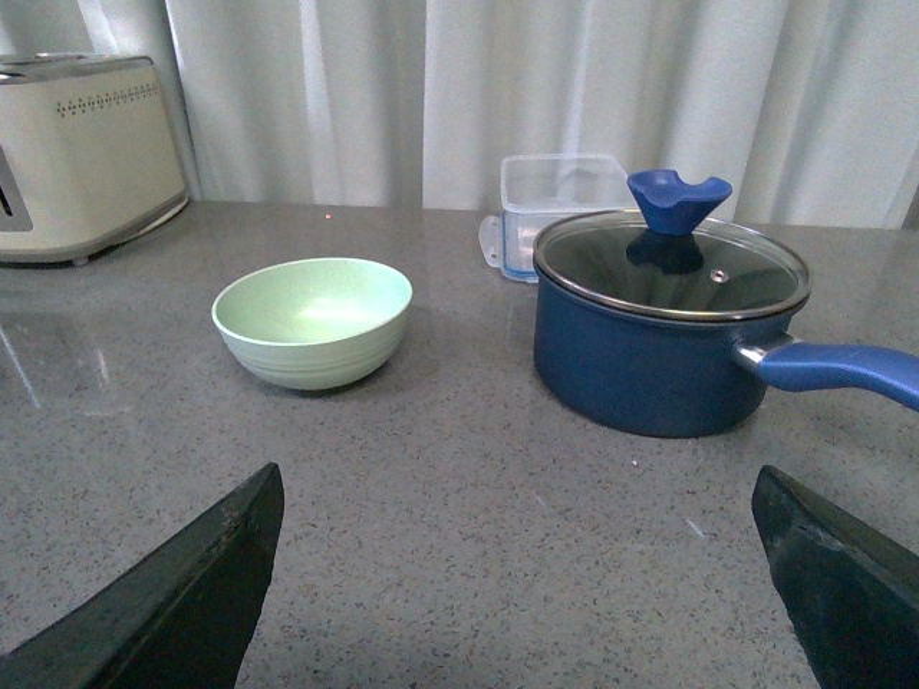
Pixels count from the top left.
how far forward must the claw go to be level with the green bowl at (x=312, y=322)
31.8 cm more.
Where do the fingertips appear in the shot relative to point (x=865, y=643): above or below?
In the shot, the fingertips are above point (x=865, y=643).
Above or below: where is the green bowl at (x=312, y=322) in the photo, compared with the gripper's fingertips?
In the photo, the green bowl at (x=312, y=322) is above the gripper's fingertips.
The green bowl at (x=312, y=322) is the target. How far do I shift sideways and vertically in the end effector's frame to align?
Go 12.3 cm left and 13.2 cm down.
